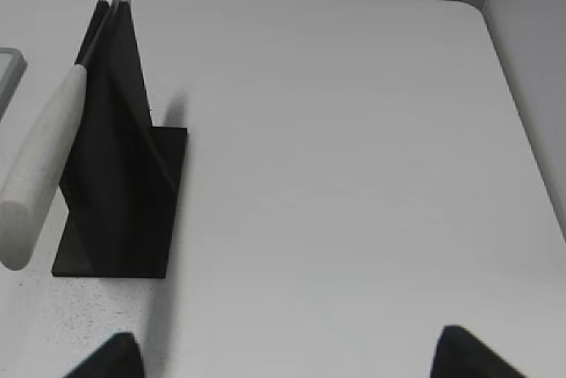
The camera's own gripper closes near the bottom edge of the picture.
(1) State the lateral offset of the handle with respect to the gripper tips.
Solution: left: 115 millimeters
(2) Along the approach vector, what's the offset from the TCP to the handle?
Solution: 166 millimeters
